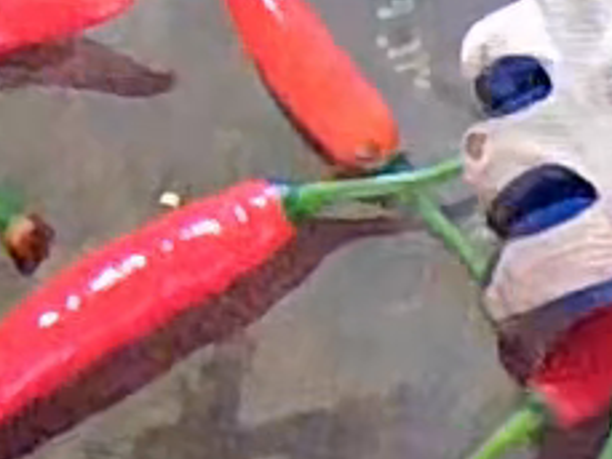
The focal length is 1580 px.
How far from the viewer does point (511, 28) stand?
1.089 feet

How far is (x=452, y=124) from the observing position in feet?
1.305

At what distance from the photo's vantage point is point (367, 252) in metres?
0.390

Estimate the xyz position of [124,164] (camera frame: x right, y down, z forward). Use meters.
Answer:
(-0.046, -0.017, 0.403)

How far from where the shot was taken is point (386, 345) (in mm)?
382

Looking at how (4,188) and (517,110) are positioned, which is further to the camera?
(4,188)

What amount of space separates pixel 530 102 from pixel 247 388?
0.105 m

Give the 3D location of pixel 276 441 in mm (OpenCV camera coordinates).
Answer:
(-7, 50, 380)

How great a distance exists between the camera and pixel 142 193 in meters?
0.402

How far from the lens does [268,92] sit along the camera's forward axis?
1.317ft

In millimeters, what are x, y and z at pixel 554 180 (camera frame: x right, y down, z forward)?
(51, -10, 323)

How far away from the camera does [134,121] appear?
15.93 inches

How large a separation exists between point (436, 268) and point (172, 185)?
0.231 ft

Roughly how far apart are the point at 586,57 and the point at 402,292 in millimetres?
95

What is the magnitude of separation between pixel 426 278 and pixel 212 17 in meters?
0.089

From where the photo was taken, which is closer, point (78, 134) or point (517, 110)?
point (517, 110)

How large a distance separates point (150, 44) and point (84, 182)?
0.040 meters

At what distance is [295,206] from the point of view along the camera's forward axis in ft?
1.250

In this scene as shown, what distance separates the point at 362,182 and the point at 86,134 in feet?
0.243

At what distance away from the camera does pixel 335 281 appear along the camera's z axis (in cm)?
38.8
